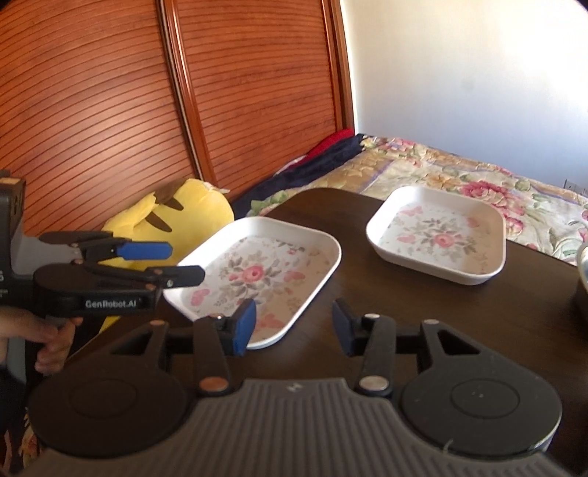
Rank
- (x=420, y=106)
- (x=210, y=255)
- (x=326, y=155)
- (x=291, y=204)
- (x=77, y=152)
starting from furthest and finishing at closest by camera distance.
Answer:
(x=420, y=106) > (x=326, y=155) > (x=77, y=152) > (x=291, y=204) > (x=210, y=255)

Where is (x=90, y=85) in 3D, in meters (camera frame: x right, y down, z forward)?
(-0.494, -0.374, 0.429)

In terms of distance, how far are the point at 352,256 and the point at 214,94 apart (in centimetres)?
66.3

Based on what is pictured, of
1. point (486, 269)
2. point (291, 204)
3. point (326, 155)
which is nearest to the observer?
point (486, 269)

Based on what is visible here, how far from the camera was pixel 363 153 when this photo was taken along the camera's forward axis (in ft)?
3.62

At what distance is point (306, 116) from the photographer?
0.99m

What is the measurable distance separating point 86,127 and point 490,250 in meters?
0.80

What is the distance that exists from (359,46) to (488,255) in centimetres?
207.7

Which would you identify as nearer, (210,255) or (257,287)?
(257,287)

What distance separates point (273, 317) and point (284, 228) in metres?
0.11

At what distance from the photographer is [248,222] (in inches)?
12.10

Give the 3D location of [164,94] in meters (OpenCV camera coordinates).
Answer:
(-0.353, -0.395, 0.593)

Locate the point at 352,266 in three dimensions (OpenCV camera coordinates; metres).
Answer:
(0.053, 0.024, 0.252)

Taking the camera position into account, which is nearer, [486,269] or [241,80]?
[486,269]

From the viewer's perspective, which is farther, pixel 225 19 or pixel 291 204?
pixel 225 19

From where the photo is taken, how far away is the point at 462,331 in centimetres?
17.1

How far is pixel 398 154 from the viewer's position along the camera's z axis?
1.09 metres

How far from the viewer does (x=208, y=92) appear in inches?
25.95

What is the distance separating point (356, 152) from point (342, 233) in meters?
0.93

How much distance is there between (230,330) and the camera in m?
0.09

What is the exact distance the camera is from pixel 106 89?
1.537 ft

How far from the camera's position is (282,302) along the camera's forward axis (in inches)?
8.85

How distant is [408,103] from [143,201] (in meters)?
1.86
